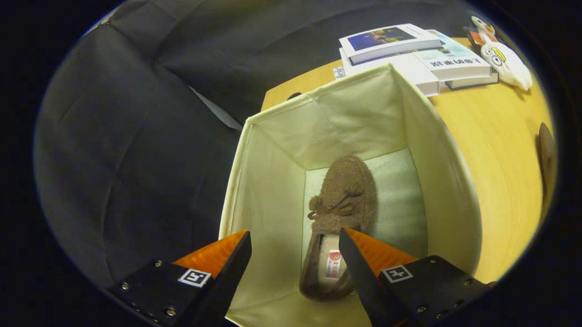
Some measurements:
> Judging by depth only, is pixel (211, 58) nearer to the viewer than the open cream fabric storage box at (431, 141)?
No.
> Judging by depth only, is pixel (179, 180) nearer to the viewer than pixel (271, 176)?
No.
> Judging by depth only, is pixel (207, 90) nearer to the viewer than pixel (155, 211)?
No.
> Judging by depth only, is pixel (215, 54) nearer to the viewer than pixel (348, 119)?
No.
> Please determine how far apart the open cream fabric storage box at (431, 141) and pixel (179, 180) are. I need it in cm.
74.6 centimeters.
